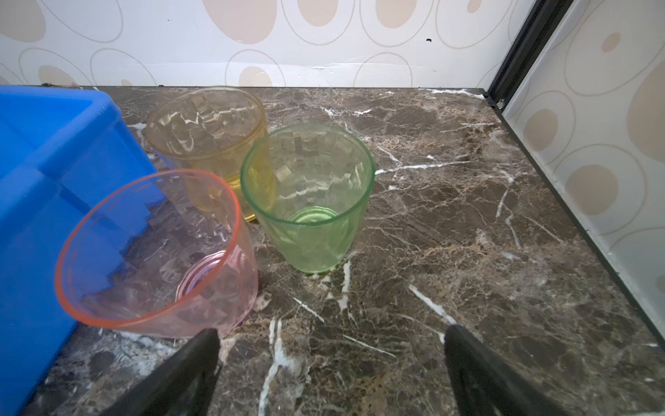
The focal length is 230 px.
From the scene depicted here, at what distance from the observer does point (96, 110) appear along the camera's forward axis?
0.162 metres

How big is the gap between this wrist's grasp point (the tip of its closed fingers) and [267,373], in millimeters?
98

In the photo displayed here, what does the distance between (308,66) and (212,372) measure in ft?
1.348

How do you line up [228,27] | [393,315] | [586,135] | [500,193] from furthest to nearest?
1. [228,27]
2. [586,135]
3. [500,193]
4. [393,315]

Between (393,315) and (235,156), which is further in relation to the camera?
(393,315)

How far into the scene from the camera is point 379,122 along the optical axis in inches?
12.76

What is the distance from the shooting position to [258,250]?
0.212 meters

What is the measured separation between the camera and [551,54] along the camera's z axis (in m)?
0.336

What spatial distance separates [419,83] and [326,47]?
170 millimetres

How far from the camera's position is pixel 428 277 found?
0.201 metres

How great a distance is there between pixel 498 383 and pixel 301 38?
1.405ft

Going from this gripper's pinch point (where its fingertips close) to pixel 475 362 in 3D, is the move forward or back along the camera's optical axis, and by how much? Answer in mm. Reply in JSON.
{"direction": "back", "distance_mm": 19}

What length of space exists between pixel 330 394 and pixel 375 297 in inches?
2.72

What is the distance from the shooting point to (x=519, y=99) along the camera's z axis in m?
0.387

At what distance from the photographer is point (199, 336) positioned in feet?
0.280

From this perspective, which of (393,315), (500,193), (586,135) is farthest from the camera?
(586,135)

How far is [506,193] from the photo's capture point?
0.255 metres

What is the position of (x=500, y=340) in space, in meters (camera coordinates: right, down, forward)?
(0.125, 0.094, 0.174)

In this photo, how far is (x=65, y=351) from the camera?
16.6 centimetres

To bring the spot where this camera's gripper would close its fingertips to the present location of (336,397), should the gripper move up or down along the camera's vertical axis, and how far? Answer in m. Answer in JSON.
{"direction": "down", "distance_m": 0.068}

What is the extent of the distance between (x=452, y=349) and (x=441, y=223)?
0.526ft

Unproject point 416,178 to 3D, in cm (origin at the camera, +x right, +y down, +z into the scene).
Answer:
(9.6, -3.0, 26.6)

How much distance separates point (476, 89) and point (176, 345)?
19.16 inches

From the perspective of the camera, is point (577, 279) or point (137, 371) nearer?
point (137, 371)

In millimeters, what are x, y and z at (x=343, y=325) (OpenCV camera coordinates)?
(8, 86, 179)

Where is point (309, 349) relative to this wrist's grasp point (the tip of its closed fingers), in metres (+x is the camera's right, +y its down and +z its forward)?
(-0.016, 0.047, 0.075)
